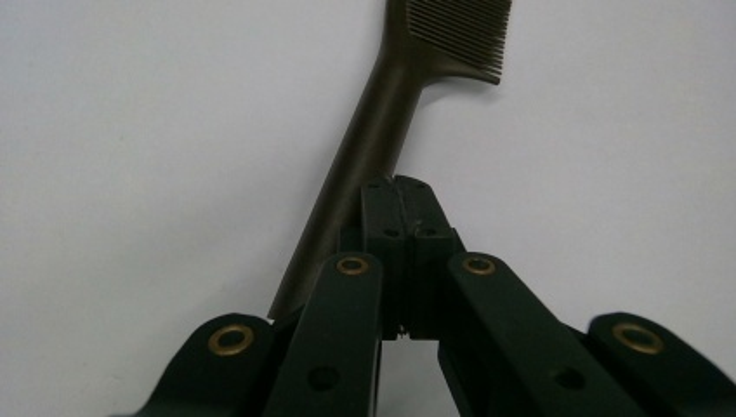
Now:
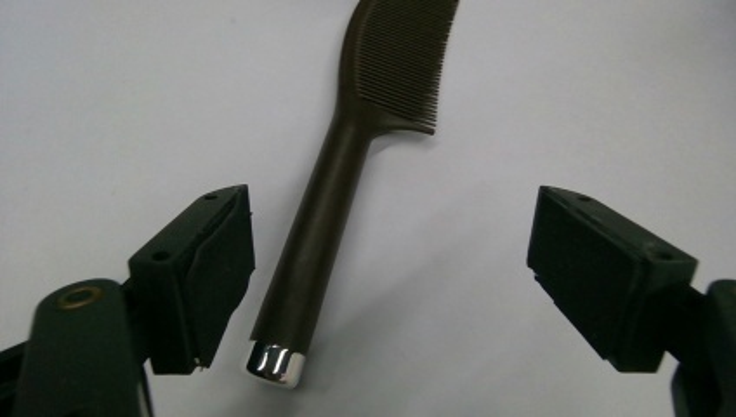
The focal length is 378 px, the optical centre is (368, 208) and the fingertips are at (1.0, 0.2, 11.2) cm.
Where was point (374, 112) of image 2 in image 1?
[428, 53]
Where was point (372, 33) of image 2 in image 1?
out of view
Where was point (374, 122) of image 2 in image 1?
[428, 65]
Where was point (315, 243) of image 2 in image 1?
[350, 206]
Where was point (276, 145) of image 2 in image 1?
[309, 90]
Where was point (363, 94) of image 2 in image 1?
[416, 32]
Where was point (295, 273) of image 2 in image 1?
[326, 240]
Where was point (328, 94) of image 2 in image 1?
[374, 33]
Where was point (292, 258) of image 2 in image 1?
[323, 222]
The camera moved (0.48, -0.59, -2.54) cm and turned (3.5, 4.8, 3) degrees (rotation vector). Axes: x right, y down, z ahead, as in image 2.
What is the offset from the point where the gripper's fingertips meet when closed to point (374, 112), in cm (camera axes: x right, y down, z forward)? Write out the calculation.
In image 1: (428, 53)
Lens distortion: small
With the camera's turn undone = (428, 53) rotated by (-3.5, -4.8, -3) degrees = (388, 79)
Parallax in y = 79 - 112 = -33 px
Pixels from centre = 79 - 208 = -129 px
Depth = (focal length * move down - pixels from centre * move ahead) / parallax = (378 * (-0.59) - (-129) * (-2.54)) / (-33) = (-223.02 - 327.66) / (-33) = -550.68 / (-33) = 16.7 cm
Right of the camera = (x - centre x) * depth / focal length = (374 - 368) * 16.7 / 378 = 0.3 cm
Down from the camera = (y - centre y) * depth / focal length = (112 - 208) * 16.7 / 378 = -4.2 cm
Offset = (right, down, depth) - fingertips = (0.3, -4.2, 16.7) - (1.0, 0.2, 11.2) = (-0.7, -4.4, 5.5) cm
Between the fingers? no
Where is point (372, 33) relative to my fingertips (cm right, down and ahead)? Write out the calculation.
In image 1: out of view, so can't triangulate
Estimated depth: about 18.9 cm
Right of the camera = (x - centre x) * depth / focal length = (372 - 368) * 18.9 / 378 = 0.2 cm
Down from the camera = (y - centre y) * depth / focal length = (33 - 208) * 18.9 / 378 = -8.7 cm
Offset = (right, down, depth) - fingertips = (0.2, -8.7, 18.9) - (1.0, 0.2, 11.2) = (-0.8, -8.9, 7.7) cm
Between the fingers? no
